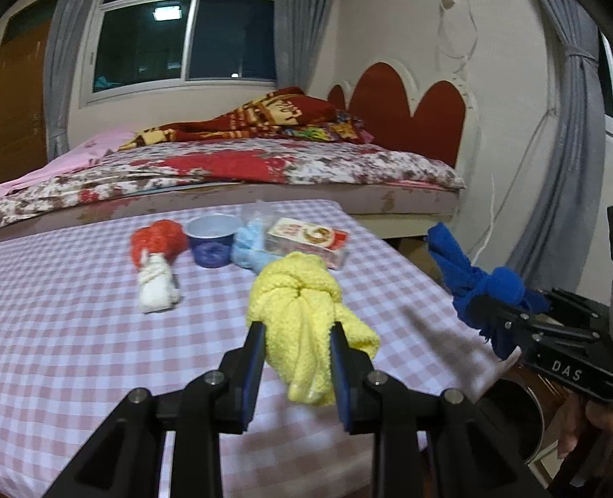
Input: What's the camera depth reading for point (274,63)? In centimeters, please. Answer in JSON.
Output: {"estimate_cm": 169}
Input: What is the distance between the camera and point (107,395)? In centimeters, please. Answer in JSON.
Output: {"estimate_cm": 14}
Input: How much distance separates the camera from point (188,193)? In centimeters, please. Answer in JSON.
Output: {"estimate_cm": 55}
